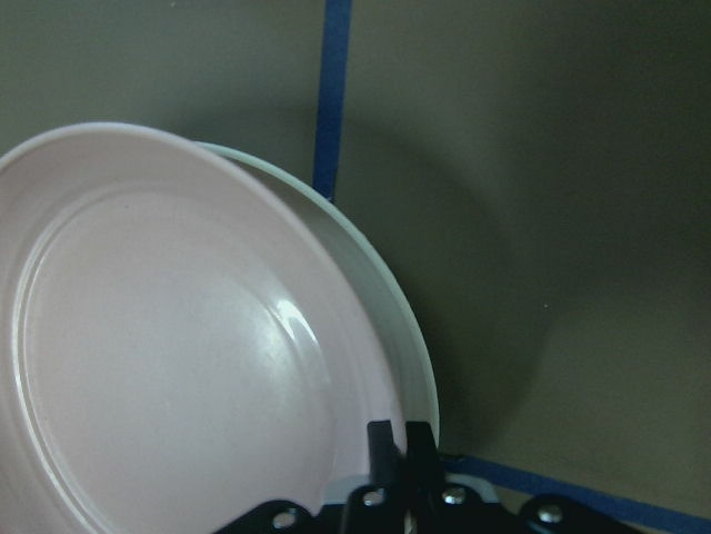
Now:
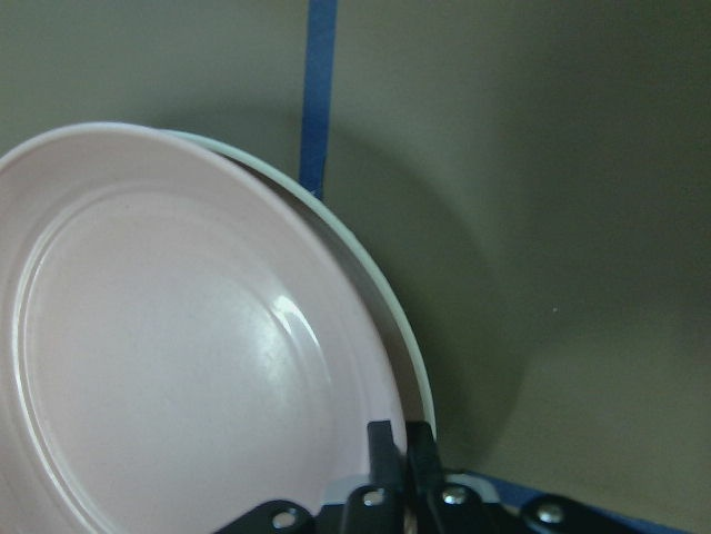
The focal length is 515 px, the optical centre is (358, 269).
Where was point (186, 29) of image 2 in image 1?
[203, 32]
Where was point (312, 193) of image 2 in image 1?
[322, 193]
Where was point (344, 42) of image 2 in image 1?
[358, 47]
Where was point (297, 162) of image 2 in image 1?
[311, 164]
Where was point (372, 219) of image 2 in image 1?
[383, 217]
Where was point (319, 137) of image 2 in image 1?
[332, 138]
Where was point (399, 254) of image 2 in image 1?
[409, 250]
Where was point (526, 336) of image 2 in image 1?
[529, 330]
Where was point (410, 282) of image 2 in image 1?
[419, 277]
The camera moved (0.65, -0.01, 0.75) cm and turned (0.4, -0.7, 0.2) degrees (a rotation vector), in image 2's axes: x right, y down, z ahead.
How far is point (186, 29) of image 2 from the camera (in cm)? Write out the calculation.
Match in image 1: (203, 32)
Lens distortion: small
Corrected for the turn = (203, 32) rotated by (-0.4, 0.7, -0.2) degrees = (210, 38)
Shift in x = 210 - 186 = 24 px
Pixels from centre = 210 - 358 = -148 px
Depth = (focal length · move right - pixels from centre · move ahead) / shift = (515 · 0.65 - (-148) · 0.75) / 24 = (334.75 - (-111)) / 24 = 445.75 / 24 = 18.6 cm
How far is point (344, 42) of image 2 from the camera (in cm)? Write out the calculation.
Match in image 1: (358, 47)
Lens distortion: small
Corrected for the turn = (358, 47) rotated by (-0.4, 0.7, -0.2) degrees = (364, 51)
Shift in x = 364 - 344 = 20 px
Pixels from centre = 364 - 358 = 6 px
Depth = (focal length · move right - pixels from centre · move ahead) / shift = (515 · 0.65 - 6 · 0.75) / 20 = (334.75 - 4.5) / 20 = 330.25 / 20 = 16.5 cm
